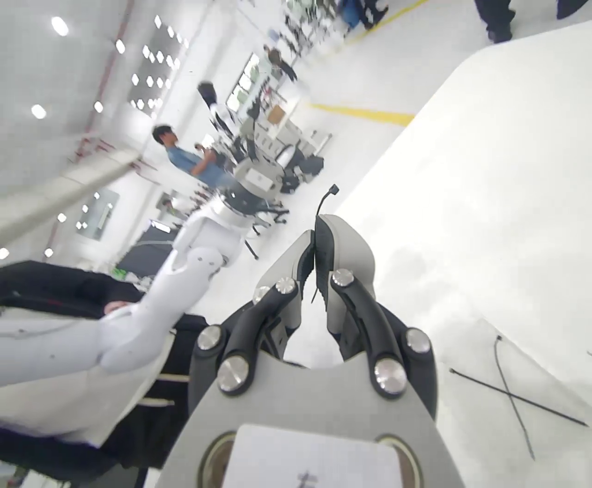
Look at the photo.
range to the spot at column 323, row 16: 4.64 m.
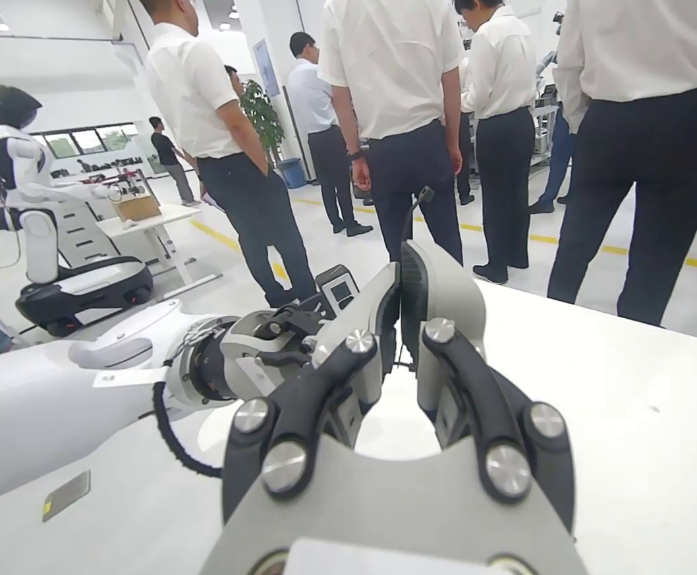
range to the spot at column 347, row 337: 0.09 m.
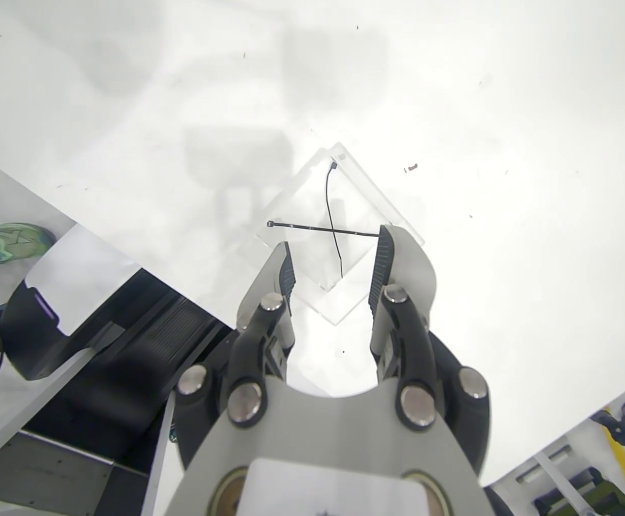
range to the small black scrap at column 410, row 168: 0.18 m.
